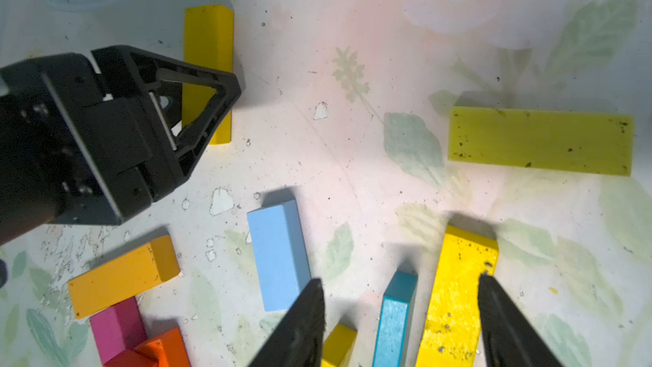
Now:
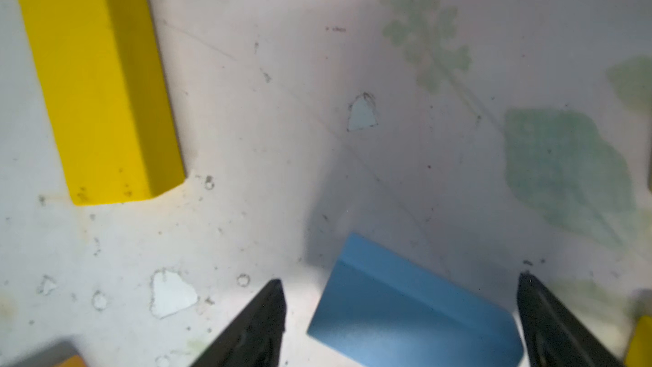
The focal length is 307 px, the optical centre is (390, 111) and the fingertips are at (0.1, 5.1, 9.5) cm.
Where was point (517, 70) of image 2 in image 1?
[389, 94]
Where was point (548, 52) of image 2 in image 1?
[403, 86]
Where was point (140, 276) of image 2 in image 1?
[208, 191]
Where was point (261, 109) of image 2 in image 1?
[276, 107]
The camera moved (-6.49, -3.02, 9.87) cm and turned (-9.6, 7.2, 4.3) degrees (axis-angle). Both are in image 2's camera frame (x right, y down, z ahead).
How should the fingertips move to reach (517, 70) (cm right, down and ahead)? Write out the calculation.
In image 1: (389, 94)
Lens distortion: small
With the camera's turn undone = (389, 94) rotated by (9.6, -7.2, -4.3) degrees = (346, 43)
Shift in x = 346 − 517 = -171 px
Pixels from centre = 346 − 390 = -44 px
Depth = (focal length × move right − pixels from centre × move ahead) / shift = (307 × (-6.49) − (-44) × 9.87) / (-171) = (-1992.43 − (-434.28)) / (-171) = -1558.15 / (-171) = 9.1 cm
Right of the camera = (x − centre x) × depth / focal length = (517 − 390) × 9.1 / 307 = 3.8 cm
Down from the camera = (y − centre y) × depth / focal length = (70 − 111) × 9.1 / 307 = -1.2 cm
From the fingertips = (right, down, depth) − fingertips = (3.8, -1.2, 9.1) − (0.1, 5.1, 9.5) = (3.7, -6.3, -0.4) cm
If I closed now, would that point be between the fingertips? no
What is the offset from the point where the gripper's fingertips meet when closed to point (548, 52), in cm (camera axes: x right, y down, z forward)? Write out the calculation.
In image 1: (403, 86)
Lens distortion: small
With the camera's turn undone = (403, 86) rotated by (9.6, -7.2, -4.3) degrees = (360, 33)
Shift in x = 360 − 548 = -188 px
Pixels from centre = 360 − 390 = -30 px
Depth = (focal length × move right − pixels from centre × move ahead) / shift = (307 × (-6.49) − (-30) × 9.87) / (-188) = (-1992.43 − (-296.1)) / (-188) = -1696.33 / (-188) = 9.0 cm
Right of the camera = (x − centre x) × depth / focal length = (548 − 390) × 9.0 / 307 = 4.6 cm
Down from the camera = (y − centre y) × depth / focal length = (52 − 111) × 9.0 / 307 = -1.7 cm
From the fingertips = (right, down, depth) − fingertips = (4.6, -1.7, 9.0) − (0.1, 5.1, 9.5) = (4.5, -6.8, -0.5) cm
If I closed now, would that point be between the fingertips? no
